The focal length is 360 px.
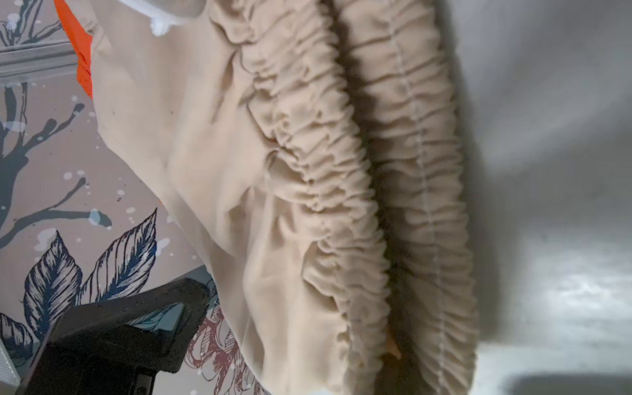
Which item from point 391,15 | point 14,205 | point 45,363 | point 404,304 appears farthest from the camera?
point 14,205

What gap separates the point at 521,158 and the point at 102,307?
0.707 feet

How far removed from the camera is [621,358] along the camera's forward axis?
0.055 metres

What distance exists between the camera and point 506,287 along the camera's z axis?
7.5 cm

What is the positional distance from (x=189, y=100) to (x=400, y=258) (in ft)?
0.323

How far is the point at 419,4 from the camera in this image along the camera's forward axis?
0.067m

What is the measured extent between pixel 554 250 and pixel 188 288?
0.180 meters

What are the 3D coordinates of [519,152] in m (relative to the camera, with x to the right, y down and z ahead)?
(0.038, -0.008, 0.061)

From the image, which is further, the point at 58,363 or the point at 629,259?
the point at 58,363

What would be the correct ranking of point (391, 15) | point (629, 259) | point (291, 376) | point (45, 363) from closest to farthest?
point (629, 259), point (391, 15), point (291, 376), point (45, 363)

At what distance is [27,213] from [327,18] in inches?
33.68

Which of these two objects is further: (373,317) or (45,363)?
(45,363)

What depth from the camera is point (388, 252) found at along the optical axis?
0.300 ft

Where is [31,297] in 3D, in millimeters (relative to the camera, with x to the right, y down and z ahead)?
(-498, 173, 726)

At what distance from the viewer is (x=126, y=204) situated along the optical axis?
2.637 ft

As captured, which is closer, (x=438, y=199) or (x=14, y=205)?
(x=438, y=199)

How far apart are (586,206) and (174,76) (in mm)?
163

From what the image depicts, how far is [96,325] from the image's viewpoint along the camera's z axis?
0.660 ft

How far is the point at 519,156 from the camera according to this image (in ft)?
0.202

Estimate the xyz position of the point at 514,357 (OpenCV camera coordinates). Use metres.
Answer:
(0.050, 0.038, 0.080)

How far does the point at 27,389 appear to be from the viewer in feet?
0.614

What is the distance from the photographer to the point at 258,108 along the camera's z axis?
11.2cm

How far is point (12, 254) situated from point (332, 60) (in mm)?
853
